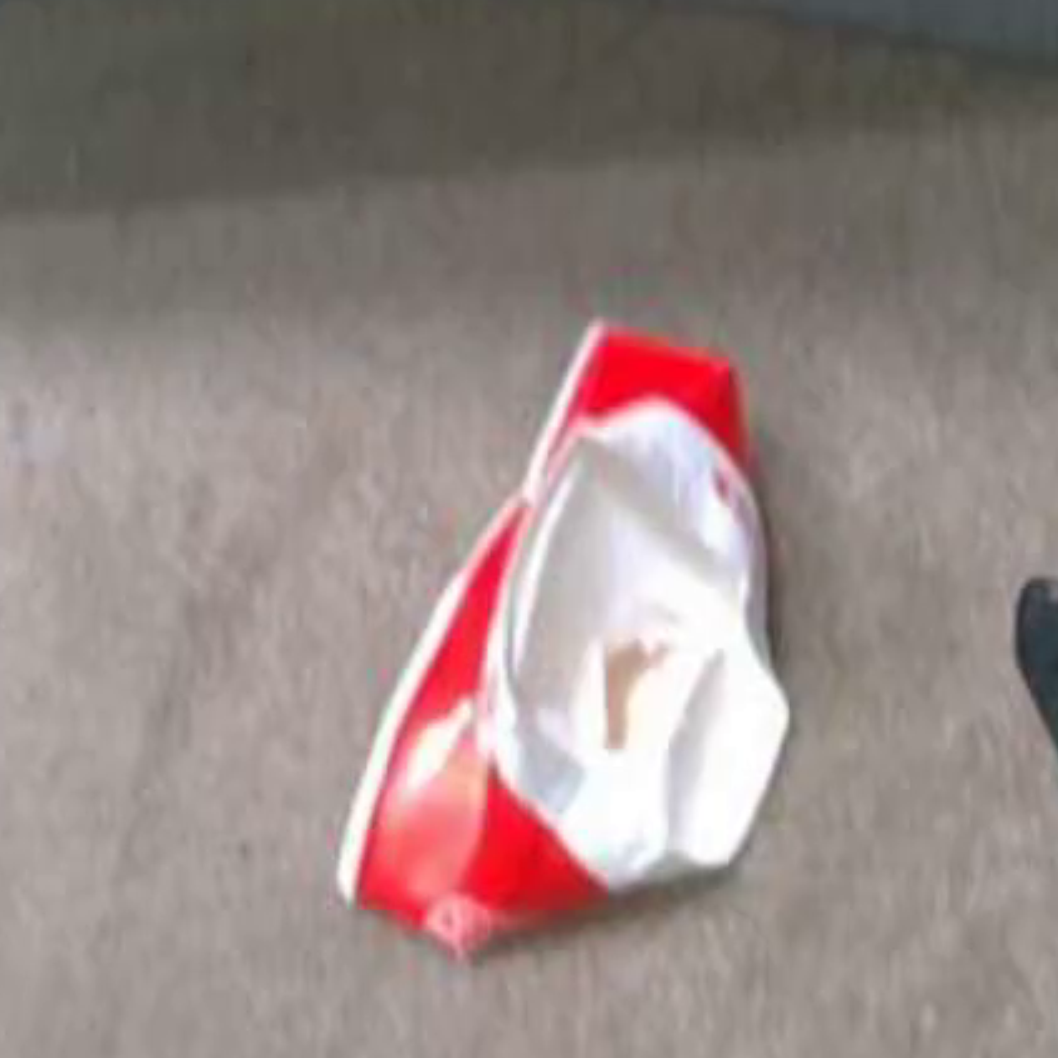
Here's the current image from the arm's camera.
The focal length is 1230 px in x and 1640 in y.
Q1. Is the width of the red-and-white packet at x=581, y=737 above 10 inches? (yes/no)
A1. no

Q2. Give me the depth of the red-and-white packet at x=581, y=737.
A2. I'd say 35 centimeters.

